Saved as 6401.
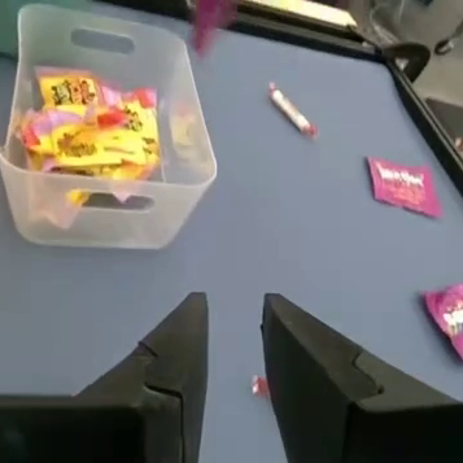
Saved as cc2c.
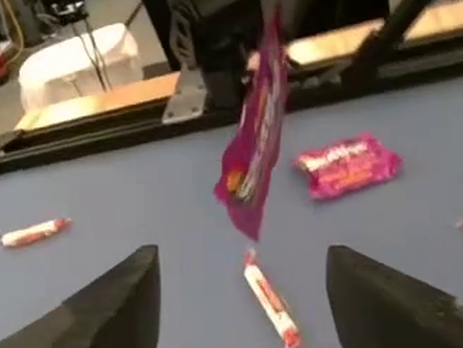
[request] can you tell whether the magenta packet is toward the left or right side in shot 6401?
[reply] right
